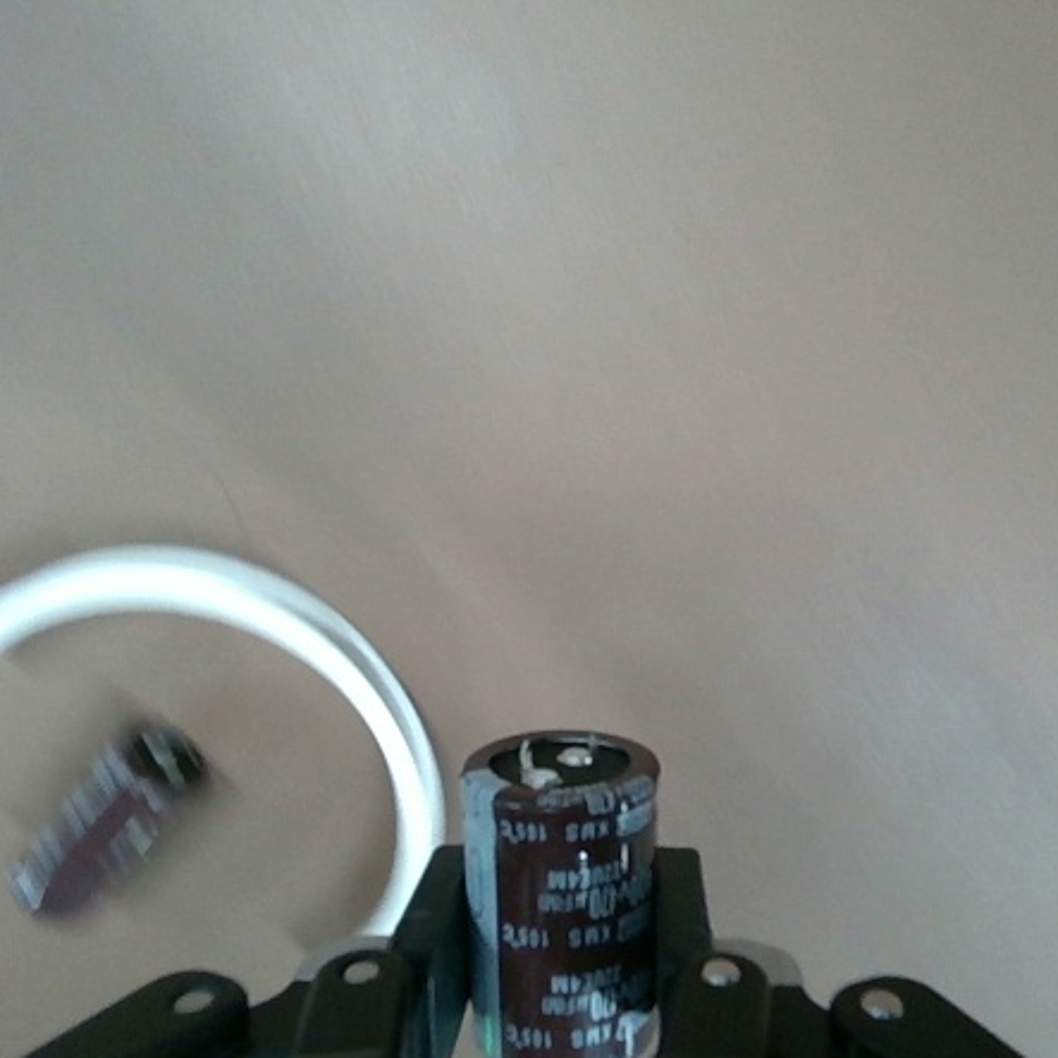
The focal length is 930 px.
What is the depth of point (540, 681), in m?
0.297
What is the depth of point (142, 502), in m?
0.279
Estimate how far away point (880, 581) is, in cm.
29.2
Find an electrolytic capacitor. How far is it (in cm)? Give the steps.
Pixel: (118, 813)
Edge pixels: (41, 914), (177, 732)
Span in pixels = √((177 - 41)² + (914 - 732)²) = 227 px
Physical span ≈ 6.8 cm
Depth = focal length · physical span / span in pixels = 930 · 6.8 / 227 = 27.9 cm
